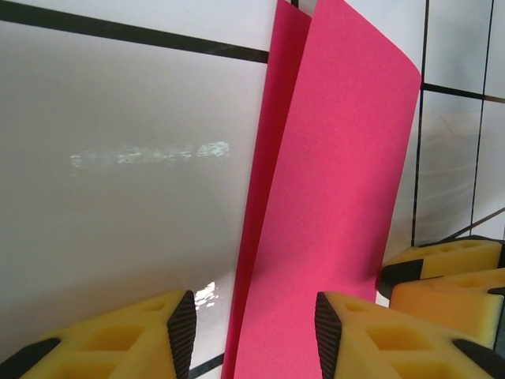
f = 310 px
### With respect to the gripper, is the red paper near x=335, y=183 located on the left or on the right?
Right.

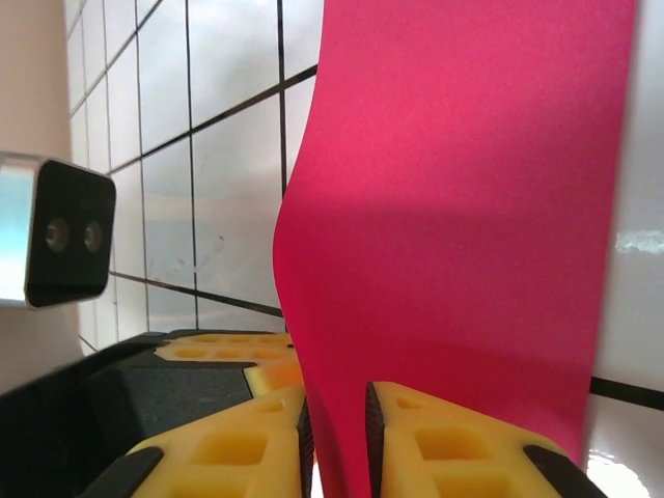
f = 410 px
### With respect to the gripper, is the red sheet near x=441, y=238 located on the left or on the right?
Right.

